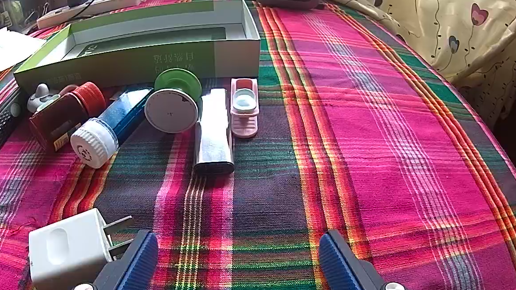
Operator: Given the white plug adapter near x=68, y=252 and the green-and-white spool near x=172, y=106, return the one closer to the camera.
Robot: The white plug adapter
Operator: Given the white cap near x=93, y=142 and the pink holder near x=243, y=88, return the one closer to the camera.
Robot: The white cap
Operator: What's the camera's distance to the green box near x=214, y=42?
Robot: ~20.1 centimeters
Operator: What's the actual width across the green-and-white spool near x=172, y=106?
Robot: ~3.0 centimeters
